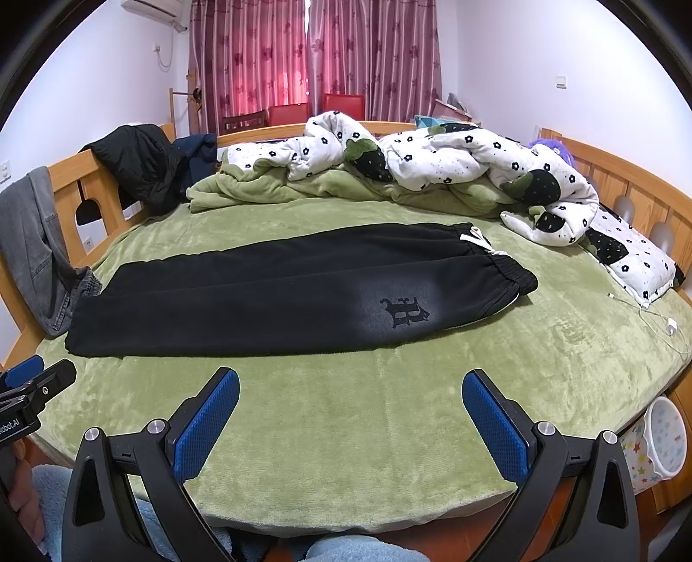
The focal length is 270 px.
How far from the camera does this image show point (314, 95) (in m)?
1.862

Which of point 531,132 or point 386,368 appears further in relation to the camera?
point 531,132

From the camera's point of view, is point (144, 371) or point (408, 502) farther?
point (144, 371)

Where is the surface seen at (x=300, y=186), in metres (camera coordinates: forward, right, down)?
(0.850, -0.174, -0.373)

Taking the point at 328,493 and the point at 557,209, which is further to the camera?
the point at 557,209

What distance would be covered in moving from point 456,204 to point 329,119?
0.526 metres

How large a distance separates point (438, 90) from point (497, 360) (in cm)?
270.0

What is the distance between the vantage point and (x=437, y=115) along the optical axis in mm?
1952

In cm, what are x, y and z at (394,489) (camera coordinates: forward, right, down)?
(21.4, 4.4, 19.6)

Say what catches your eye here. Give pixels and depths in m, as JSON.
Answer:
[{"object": "dark gothic emblem", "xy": [404, 312], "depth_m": 0.392}]

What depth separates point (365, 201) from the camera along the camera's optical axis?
838mm

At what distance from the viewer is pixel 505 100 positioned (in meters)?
1.312

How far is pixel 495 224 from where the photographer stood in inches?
29.09

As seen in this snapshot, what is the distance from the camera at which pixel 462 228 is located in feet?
1.849

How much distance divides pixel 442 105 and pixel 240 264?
228.2 centimetres

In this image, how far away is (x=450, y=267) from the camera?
460mm

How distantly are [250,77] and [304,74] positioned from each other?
504mm

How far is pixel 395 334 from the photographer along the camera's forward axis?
1.198 feet
